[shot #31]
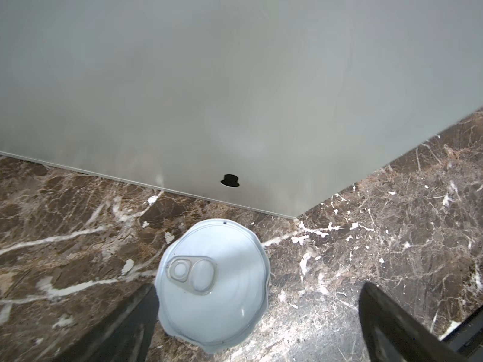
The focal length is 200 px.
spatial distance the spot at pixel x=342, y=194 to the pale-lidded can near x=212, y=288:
17.8 cm
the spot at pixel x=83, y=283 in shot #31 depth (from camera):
18.0 cm
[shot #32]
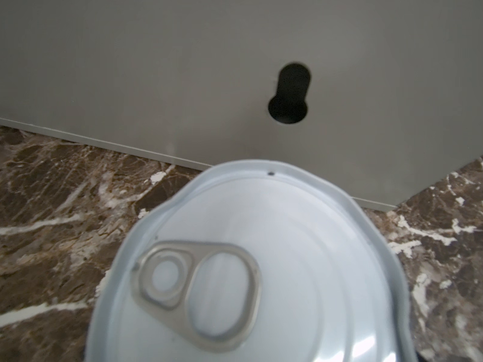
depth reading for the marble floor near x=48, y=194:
13.3 cm
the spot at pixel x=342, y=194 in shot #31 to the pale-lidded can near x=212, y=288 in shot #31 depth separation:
10.0 cm
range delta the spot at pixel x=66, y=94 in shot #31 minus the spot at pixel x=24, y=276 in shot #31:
-7.8 cm
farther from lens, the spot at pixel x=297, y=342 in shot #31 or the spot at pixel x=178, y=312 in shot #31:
The spot at pixel x=297, y=342 in shot #31
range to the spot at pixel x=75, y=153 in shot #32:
14.5 cm
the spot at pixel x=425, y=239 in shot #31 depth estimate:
22.7 cm
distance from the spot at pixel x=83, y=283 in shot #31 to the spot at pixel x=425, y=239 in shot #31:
35.6 cm
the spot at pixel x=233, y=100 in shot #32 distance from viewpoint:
8.0 cm
